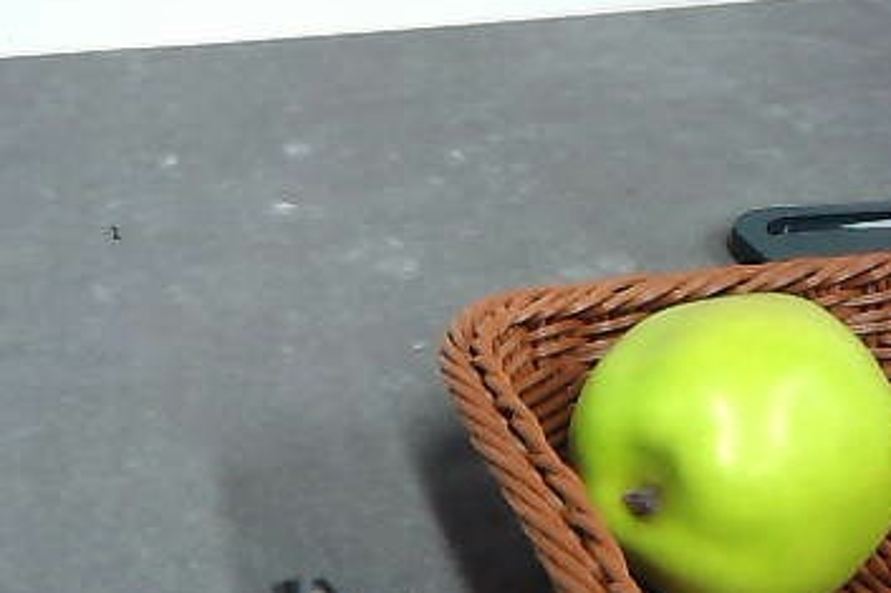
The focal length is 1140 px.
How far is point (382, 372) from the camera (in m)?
0.400
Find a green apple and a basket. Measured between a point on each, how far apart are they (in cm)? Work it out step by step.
Green apple: at (740, 455), depth: about 23.7 cm
Basket: at (536, 465), depth: about 24.7 cm
Difference across the image: about 4.0 cm
Depth difference = 24.7 - 23.7 = 1.0 cm
Total distance = sqrt(difference across the image^2 + depth difference^2) = sqrt(4.0^2 + 1.0^2) = 4.1 cm
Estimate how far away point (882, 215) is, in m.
0.488
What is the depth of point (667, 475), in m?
0.243
